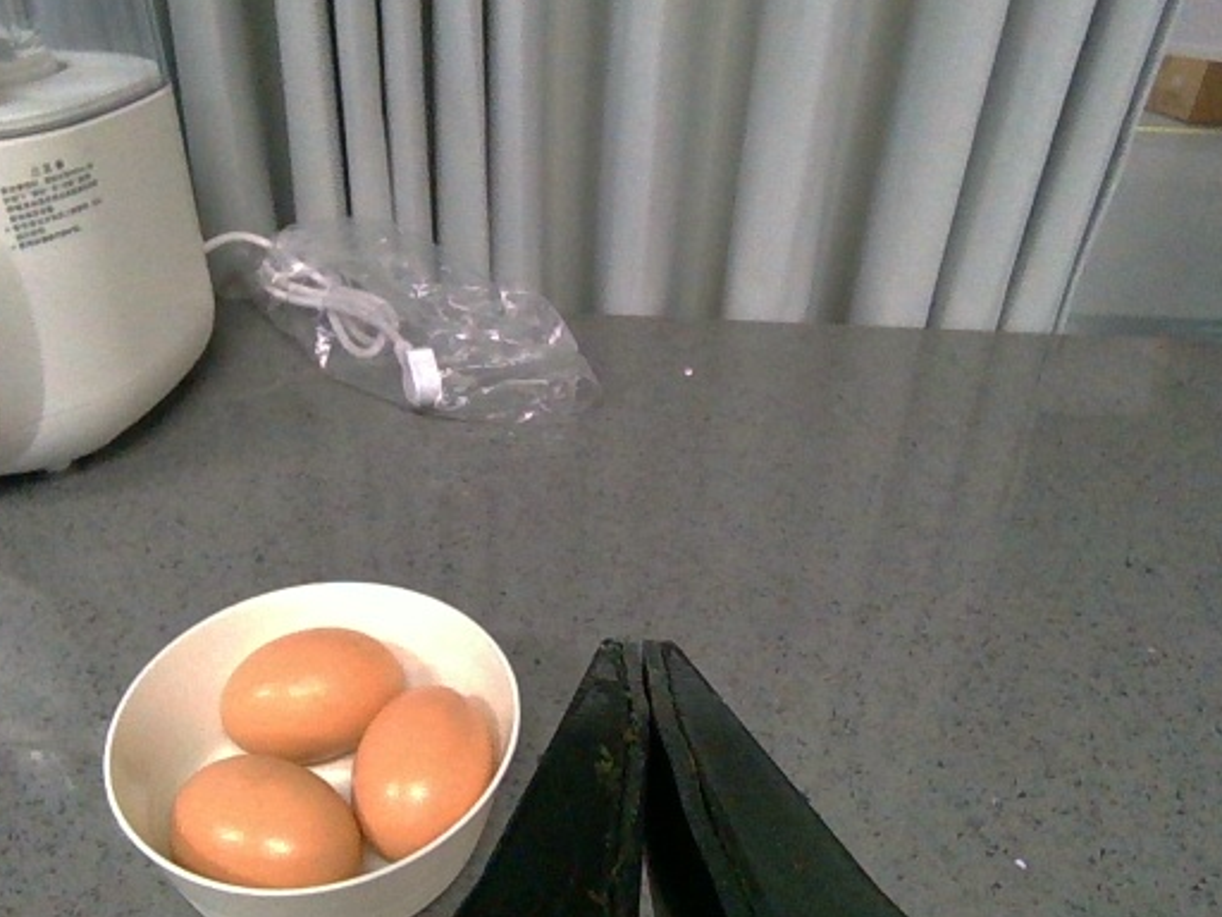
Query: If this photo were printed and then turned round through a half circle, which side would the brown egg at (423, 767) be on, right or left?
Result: Right
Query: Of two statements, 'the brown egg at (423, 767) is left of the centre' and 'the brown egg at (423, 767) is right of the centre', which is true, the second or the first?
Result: The first
